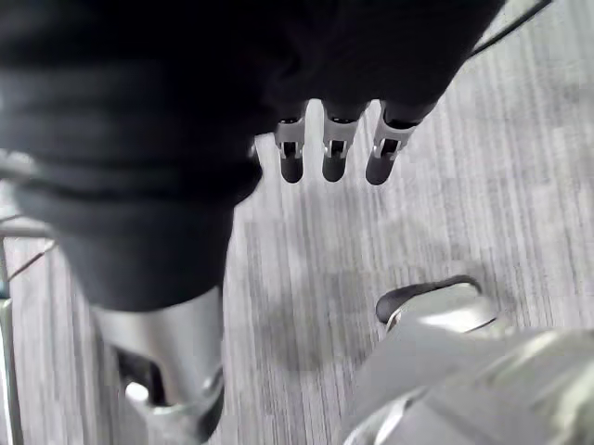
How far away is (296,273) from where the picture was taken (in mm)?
631

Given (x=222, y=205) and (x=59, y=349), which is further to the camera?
(x=59, y=349)

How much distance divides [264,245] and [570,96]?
644mm

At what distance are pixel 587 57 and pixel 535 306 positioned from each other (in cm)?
45.6

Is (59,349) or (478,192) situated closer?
(478,192)

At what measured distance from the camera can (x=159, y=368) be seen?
3.19 inches

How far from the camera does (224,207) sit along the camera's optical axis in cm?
6.4

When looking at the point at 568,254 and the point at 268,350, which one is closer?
the point at 568,254

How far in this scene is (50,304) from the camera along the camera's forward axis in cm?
81.7

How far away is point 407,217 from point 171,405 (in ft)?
1.85

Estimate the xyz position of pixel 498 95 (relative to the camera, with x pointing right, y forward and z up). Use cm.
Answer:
(39.5, 52.8, 26.1)

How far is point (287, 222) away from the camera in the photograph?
0.64 meters

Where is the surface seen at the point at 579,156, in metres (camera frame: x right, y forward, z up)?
(0.508, 0.484, 0.135)

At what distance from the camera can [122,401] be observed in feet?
2.42

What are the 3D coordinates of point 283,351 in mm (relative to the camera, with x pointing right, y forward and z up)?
(-12, 632, -266)

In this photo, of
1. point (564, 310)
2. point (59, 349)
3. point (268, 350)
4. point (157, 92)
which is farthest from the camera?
point (59, 349)

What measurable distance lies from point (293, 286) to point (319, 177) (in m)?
0.25

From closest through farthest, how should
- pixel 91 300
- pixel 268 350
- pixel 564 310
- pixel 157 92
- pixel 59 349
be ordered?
pixel 157 92 < pixel 91 300 < pixel 564 310 < pixel 268 350 < pixel 59 349

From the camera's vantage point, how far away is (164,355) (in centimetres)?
8.0

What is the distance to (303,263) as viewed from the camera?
0.63 m

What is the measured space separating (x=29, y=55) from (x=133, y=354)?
72 millimetres

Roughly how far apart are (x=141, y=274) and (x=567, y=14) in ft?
2.66

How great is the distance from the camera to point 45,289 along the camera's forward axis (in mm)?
824
